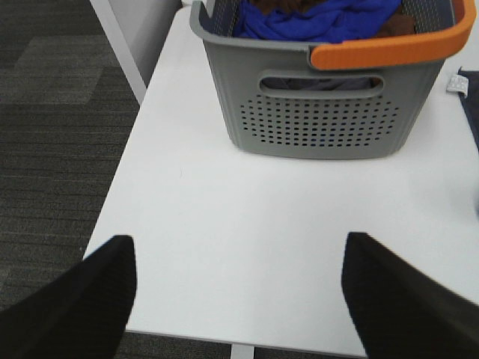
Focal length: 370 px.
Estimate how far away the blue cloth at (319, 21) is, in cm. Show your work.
Physical span: about 21.4 cm
Edges: (237, 21), (385, 21)
Span in the image = 385 - 237 = 148 px
Depth = focal length * physical span / span in the image = 370 * 21.4 / 148 = 53.5 cm
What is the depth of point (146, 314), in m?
0.390
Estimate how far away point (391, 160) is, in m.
0.465
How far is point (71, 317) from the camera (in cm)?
7.7
